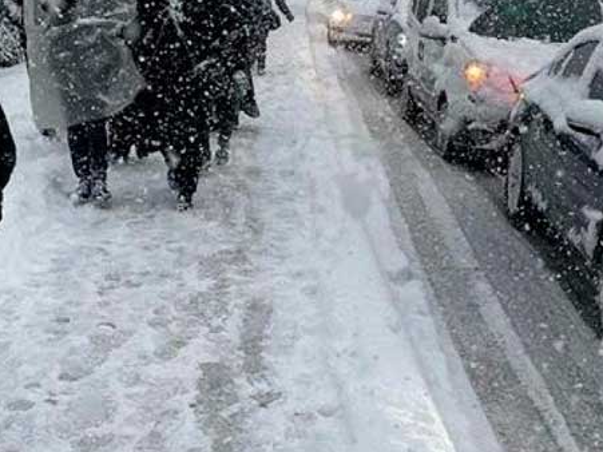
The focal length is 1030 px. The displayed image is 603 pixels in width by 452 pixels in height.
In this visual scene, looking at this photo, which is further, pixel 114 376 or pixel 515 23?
pixel 515 23

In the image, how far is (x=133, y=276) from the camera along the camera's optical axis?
5.96 m

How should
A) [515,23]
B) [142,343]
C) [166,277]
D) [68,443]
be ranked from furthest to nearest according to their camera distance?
[515,23] > [166,277] > [142,343] > [68,443]

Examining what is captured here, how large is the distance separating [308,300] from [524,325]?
119 centimetres

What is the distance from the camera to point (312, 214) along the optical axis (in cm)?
755

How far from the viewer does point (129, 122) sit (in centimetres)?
799

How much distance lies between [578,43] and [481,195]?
1.68 m

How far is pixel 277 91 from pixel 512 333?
8.85 meters

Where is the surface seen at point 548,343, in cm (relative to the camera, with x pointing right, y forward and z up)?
(129, 535, -61)

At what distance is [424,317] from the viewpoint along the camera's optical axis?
18.4 ft

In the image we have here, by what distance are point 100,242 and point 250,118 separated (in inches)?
208

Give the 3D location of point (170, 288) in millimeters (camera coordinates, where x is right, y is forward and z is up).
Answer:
(-741, 5795, -352)

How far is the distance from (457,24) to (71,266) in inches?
218

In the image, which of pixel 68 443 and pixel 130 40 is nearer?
pixel 68 443

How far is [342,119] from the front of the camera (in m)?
11.9

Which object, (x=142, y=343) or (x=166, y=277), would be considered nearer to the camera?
(x=142, y=343)

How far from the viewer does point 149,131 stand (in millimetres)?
8041

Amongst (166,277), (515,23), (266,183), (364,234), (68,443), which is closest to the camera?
(68,443)

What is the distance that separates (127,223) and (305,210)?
1366 millimetres

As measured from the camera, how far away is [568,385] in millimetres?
4808

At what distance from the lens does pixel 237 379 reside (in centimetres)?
461

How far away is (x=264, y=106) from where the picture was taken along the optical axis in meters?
12.6

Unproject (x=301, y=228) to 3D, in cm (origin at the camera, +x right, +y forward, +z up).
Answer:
(0, 718, -1)
